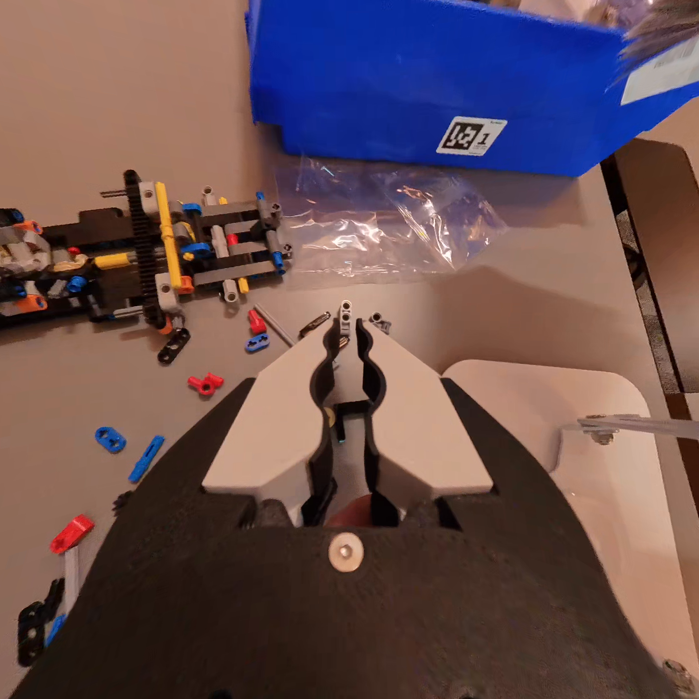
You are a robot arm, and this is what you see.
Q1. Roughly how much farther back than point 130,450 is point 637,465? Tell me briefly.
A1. Around 1.7 inches, I think.

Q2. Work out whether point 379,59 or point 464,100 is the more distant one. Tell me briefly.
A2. It's point 464,100.

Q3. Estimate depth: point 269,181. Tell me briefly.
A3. It's about 8.4 inches away.

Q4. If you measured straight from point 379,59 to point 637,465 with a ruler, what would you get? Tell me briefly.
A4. I'd say 11.9 inches.

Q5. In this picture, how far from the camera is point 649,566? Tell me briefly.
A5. Depth: 7.4 inches.

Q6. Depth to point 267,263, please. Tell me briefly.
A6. Roughly 7.3 inches.

